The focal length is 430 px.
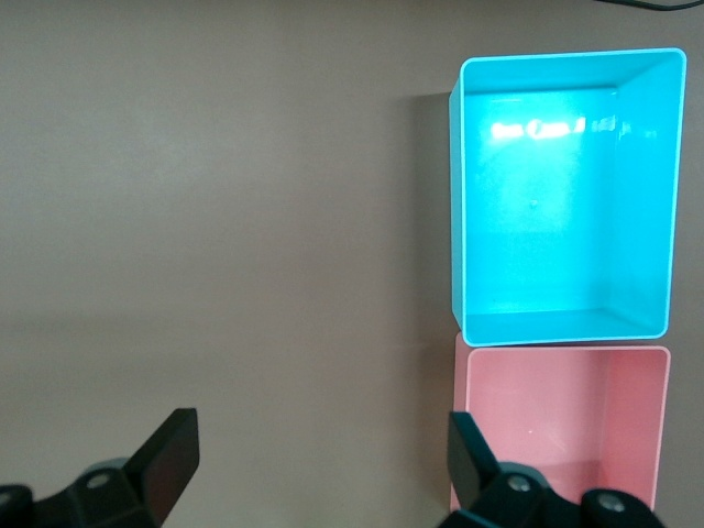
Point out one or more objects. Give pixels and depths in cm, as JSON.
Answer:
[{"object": "blue bin", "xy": [461, 220], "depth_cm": 48.2}]

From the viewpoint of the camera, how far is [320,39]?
0.54 m

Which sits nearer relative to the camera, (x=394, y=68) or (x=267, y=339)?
(x=394, y=68)

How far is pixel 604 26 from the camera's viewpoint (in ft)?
1.75

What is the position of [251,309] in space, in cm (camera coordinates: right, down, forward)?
(-14.4, 6.1, 59.2)

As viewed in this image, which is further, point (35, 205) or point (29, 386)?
point (29, 386)

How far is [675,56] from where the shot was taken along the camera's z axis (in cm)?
44.7

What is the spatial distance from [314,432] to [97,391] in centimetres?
32.0

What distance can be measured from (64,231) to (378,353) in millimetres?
464

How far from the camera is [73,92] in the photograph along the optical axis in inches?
21.64

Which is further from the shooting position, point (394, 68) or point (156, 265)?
point (156, 265)

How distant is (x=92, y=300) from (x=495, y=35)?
0.65 m

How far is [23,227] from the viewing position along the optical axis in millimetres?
576

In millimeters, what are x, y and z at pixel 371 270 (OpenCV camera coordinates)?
(22, 6, 582)

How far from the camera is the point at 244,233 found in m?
0.58

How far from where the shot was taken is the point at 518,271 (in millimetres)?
581

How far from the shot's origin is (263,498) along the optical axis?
2.083 feet

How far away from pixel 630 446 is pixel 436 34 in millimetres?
594
